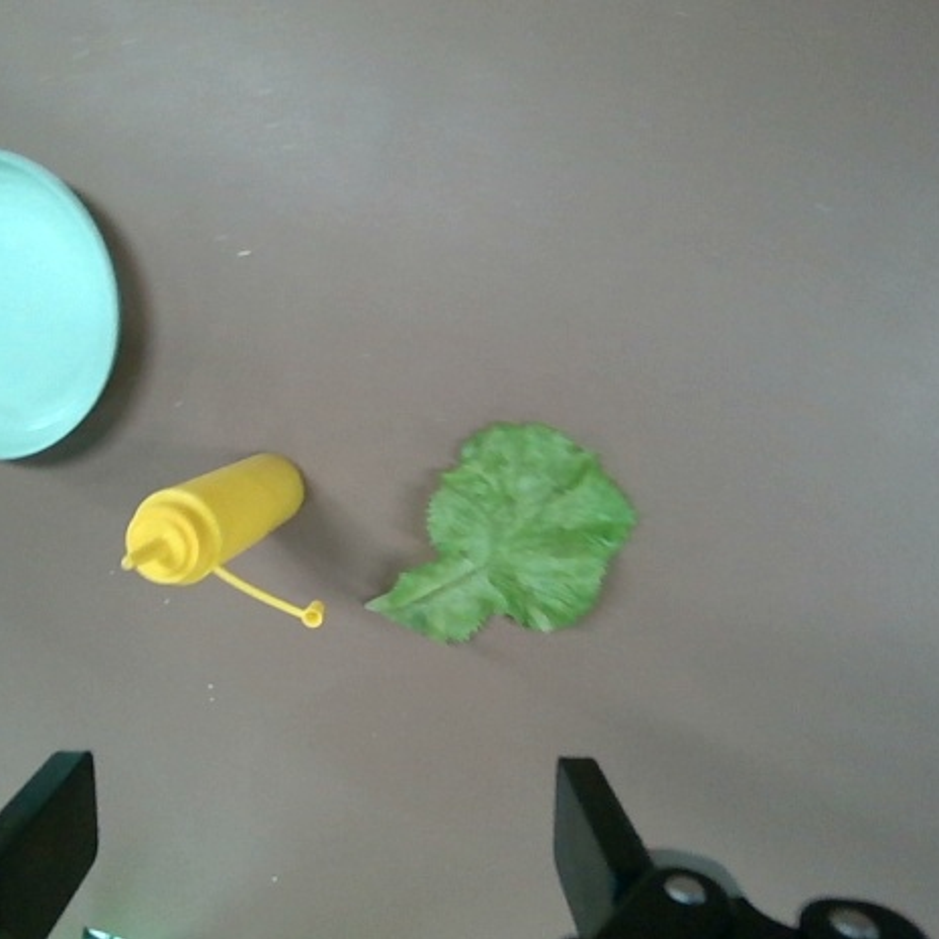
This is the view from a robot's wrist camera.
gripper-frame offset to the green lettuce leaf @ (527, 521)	Right by 10 centimetres / up by 1 centimetre / forward by 30 centimetres.
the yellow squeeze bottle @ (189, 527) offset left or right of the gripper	Left by 8 centimetres.
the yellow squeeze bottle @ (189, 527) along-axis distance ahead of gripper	21 centimetres.
